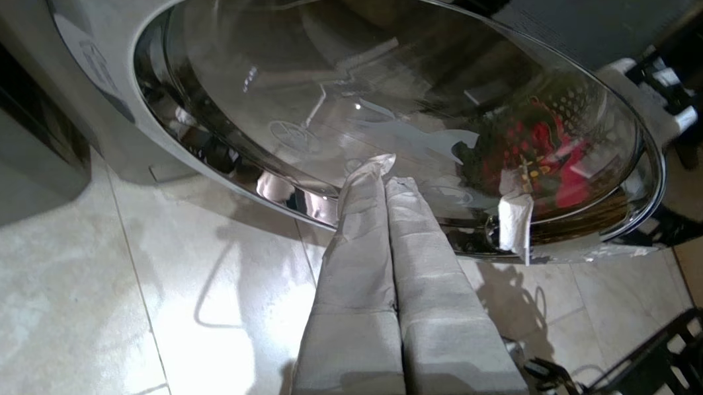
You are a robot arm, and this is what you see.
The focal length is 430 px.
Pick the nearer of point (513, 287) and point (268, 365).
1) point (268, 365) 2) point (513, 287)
1
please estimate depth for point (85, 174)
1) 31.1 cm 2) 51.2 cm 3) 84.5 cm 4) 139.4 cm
3
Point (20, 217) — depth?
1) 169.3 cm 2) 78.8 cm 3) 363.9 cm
2
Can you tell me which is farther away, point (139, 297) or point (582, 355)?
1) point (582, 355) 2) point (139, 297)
1
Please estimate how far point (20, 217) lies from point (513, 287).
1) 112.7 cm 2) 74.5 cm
1
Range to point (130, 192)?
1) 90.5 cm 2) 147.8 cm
1
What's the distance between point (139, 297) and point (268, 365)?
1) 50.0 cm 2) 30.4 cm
2
